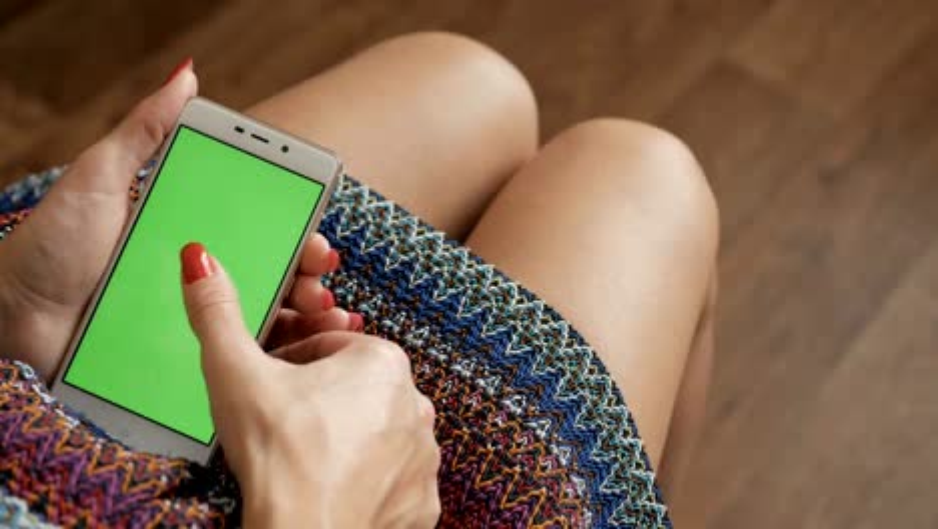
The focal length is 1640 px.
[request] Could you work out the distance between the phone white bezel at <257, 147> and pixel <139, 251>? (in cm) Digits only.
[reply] 6.4
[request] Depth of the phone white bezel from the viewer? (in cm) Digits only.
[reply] 66.7
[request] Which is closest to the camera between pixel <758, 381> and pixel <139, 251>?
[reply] pixel <139, 251>
